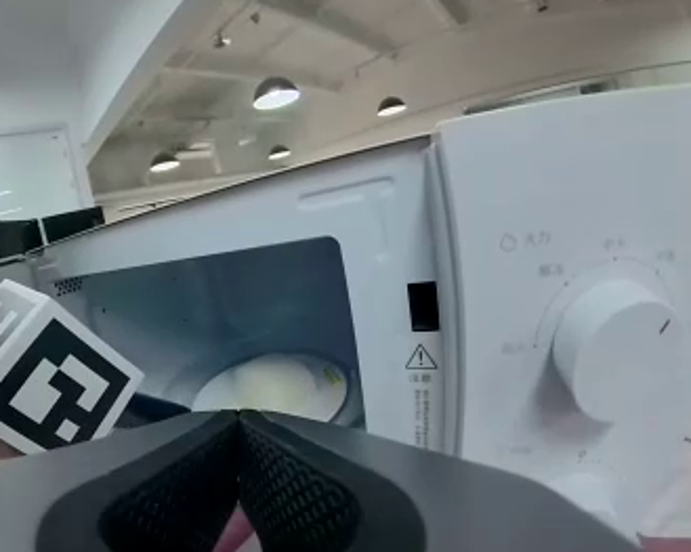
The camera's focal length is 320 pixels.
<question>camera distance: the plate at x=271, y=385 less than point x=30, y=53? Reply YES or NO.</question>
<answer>YES</answer>
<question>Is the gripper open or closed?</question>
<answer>Closed, or nearly closed</answer>
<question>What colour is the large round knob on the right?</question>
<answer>White</answer>
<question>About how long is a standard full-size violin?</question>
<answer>A full-size violin is about 60 centimetres long.</answer>
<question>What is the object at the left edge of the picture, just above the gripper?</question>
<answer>It is a white cube with a black and white square marker pattern on it.</answer>
